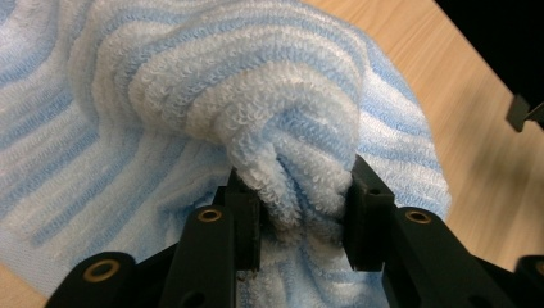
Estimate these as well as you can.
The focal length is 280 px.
Could you check if point (17,258) is closer to the camera than 3 in? Answer: No.
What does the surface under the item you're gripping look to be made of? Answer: Light wood or wood-look laminate.
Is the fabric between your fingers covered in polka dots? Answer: No, it has stripes.
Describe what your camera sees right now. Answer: Your two black gripper fingers are pinching a bunched-up blue and white striped towel. Part of the towel is spread out to the left, and a light wood-grain surface lies underneath. At the upper right there is a dark area with a small black piece sticking out from its edge.
